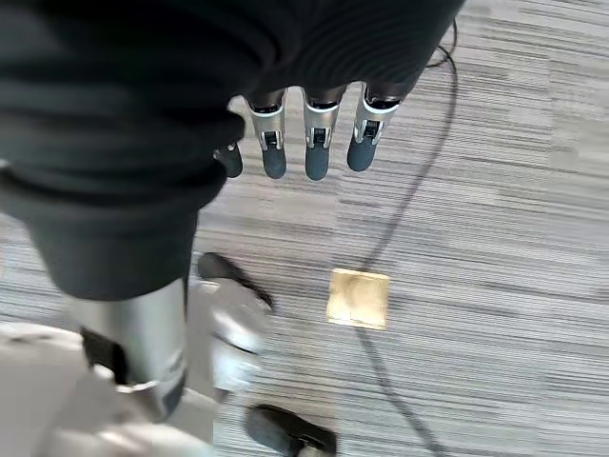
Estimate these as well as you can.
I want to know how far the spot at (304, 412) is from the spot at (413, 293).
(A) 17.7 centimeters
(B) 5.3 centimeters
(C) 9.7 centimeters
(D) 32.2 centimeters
(D)

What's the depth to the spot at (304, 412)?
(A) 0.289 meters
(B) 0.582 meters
(B)

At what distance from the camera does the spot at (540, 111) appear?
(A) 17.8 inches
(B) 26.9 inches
(B)

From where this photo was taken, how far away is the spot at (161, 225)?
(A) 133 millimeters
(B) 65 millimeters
(B)

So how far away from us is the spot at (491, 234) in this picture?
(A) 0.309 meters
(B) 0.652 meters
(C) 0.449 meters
(B)

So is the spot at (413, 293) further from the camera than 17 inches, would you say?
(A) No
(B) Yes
(B)

